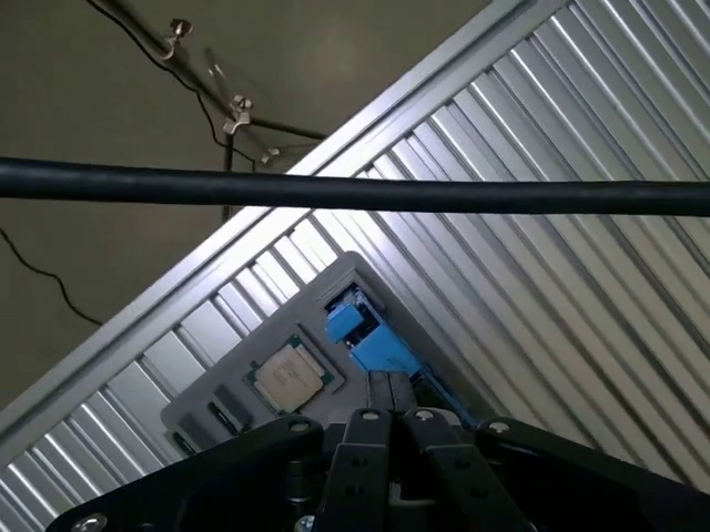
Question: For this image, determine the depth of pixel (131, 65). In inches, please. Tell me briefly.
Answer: Estimated at 48.1 inches.

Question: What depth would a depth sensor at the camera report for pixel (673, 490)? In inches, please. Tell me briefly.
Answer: Around 3.1 inches.

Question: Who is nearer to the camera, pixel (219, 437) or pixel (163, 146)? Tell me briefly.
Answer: It looks like pixel (219, 437) is nearer.

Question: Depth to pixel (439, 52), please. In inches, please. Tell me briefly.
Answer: Roughly 13.3 inches.

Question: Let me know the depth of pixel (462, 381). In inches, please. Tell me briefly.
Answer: 13.7 inches.

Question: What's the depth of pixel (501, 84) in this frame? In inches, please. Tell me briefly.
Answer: Its depth is about 13.5 inches.

